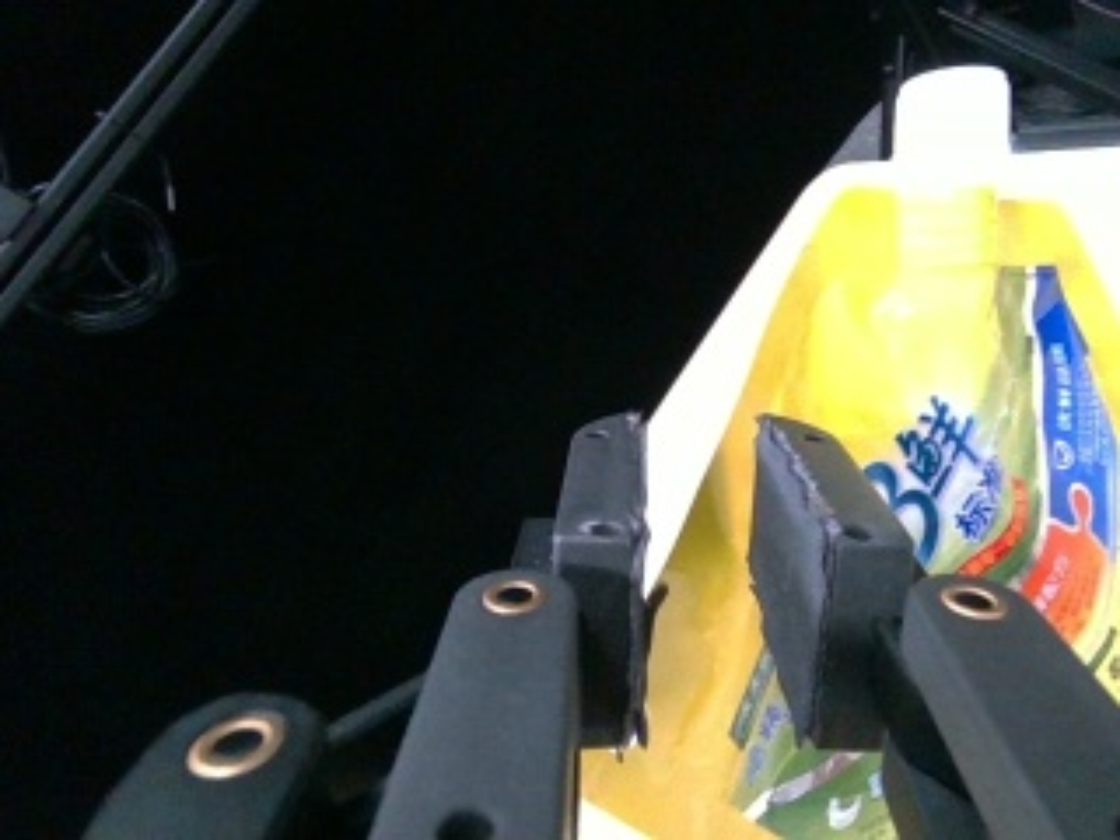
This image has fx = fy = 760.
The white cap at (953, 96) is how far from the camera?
~14.3 centimetres
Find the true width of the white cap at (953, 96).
~2.1 centimetres
